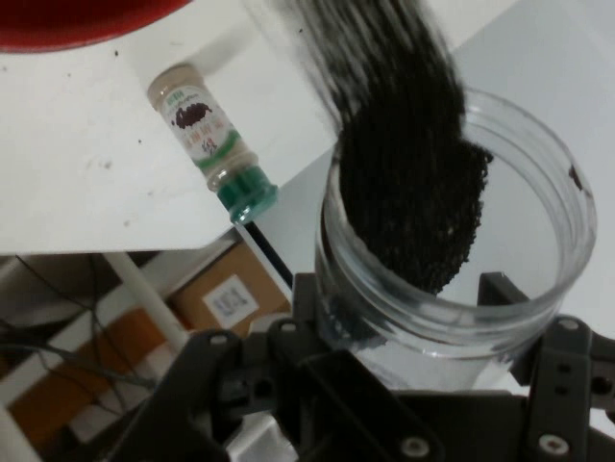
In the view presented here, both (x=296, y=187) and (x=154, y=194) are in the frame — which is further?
(x=296, y=187)

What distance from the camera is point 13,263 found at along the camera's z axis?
126.4cm

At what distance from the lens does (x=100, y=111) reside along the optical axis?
1.188ft

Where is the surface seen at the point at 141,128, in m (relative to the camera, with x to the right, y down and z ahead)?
(-0.118, -0.072, 0.413)

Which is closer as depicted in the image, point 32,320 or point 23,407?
point 23,407

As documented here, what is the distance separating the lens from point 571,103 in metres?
0.842

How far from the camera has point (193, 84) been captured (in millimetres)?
373

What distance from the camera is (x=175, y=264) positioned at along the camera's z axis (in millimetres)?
1282

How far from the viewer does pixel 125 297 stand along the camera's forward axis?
1255 mm

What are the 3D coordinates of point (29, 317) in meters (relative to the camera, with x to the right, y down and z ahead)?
(-0.748, 0.233, 1.576)

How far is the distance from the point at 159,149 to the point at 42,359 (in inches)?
40.98

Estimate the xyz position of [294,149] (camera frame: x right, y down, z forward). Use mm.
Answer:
(-16, -98, 701)

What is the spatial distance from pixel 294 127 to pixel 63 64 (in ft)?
1.136

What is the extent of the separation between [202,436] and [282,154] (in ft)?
1.964

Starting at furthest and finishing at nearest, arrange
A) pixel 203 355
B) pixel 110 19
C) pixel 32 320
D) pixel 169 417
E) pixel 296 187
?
pixel 32 320, pixel 296 187, pixel 110 19, pixel 203 355, pixel 169 417

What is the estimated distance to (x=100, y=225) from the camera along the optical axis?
51.9 cm

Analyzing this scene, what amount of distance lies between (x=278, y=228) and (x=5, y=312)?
2.853 ft

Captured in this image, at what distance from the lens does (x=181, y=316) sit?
140.6cm

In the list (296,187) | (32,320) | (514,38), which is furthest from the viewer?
(32,320)

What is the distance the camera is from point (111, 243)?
575mm

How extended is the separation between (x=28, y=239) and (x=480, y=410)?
1.376 feet

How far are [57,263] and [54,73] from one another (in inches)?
45.97

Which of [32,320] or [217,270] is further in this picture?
[32,320]
